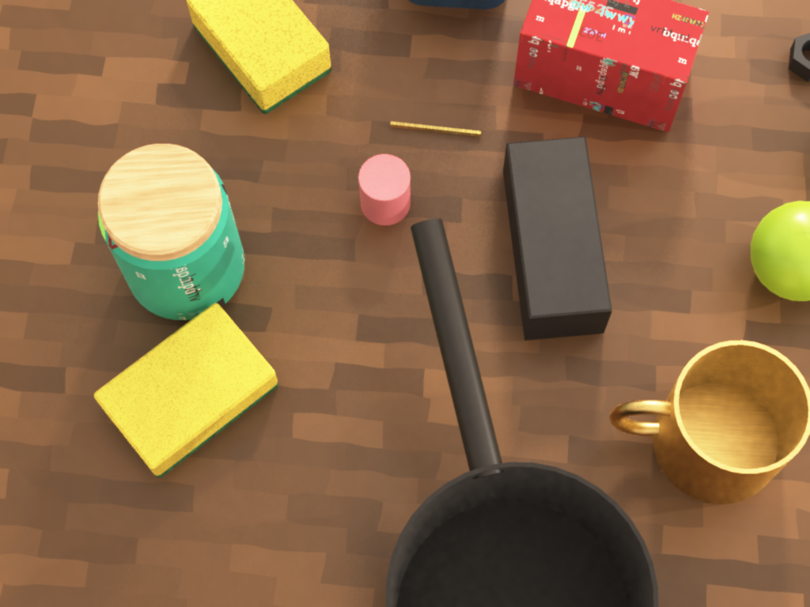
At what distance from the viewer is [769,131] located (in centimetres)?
112.6

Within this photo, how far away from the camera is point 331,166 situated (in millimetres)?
1118

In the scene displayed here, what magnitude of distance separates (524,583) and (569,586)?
3.1 cm

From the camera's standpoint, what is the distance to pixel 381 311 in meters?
1.077

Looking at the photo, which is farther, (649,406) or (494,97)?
(494,97)

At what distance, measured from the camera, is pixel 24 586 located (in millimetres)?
1009

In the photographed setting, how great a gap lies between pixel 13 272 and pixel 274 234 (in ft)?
0.641

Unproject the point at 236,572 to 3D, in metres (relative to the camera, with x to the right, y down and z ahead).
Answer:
(-0.117, 0.186, 1.012)

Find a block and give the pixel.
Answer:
(556, 239)

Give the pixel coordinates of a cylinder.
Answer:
(384, 189)

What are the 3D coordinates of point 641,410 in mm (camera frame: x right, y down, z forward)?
(157, 71, 970)

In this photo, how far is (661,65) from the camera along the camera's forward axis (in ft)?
3.466

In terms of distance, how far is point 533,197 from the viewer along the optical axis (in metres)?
1.053

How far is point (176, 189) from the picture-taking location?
3.194ft

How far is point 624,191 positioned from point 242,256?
0.959 ft

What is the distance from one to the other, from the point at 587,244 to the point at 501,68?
0.611ft

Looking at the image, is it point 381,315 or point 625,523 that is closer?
point 625,523

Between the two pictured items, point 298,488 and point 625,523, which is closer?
point 625,523

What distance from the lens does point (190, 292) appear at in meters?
1.022
